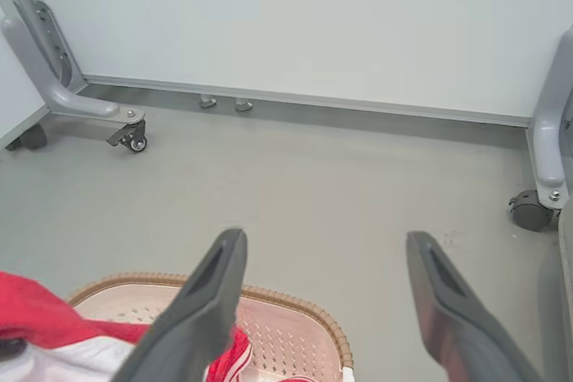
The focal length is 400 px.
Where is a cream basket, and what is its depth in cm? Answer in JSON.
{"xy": [298, 341], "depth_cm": 40.2}
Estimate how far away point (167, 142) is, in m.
0.830
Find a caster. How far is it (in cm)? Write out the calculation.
Location: (530, 216)
Opposite edges: (516, 196), (544, 228)
Size in the image = √((544 − 516)² + (228 − 196)²) = 43 px
Actual size ≈ 6.2 cm
Depth = focal length × actual size / size in the image = 400 × 6.2 / 43 = 57.7 cm
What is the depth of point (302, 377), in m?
0.419
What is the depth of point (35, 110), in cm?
77.2
